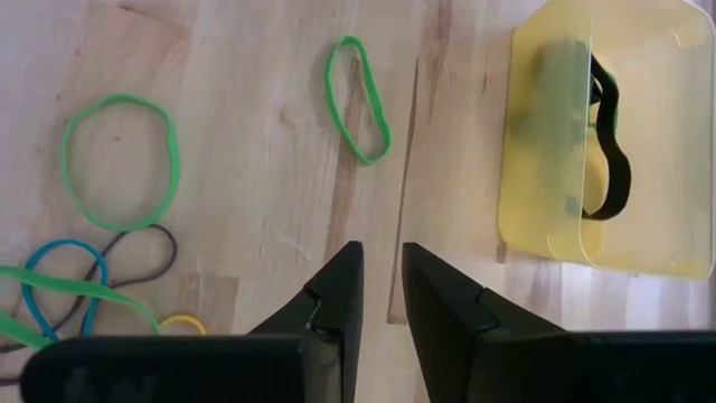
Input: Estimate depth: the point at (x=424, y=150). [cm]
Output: Its depth is about 23.4 centimeters.
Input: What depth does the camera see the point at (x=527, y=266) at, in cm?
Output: It's roughly 25.9 centimeters from the lens.
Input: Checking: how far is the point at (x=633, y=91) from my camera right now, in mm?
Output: Roughly 293 millimeters from the viewpoint.
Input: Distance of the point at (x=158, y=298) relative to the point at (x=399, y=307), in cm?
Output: ~13.0 centimeters
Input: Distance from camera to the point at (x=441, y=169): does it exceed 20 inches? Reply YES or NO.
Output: NO
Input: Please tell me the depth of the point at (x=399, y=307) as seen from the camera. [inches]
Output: About 8.6 inches.
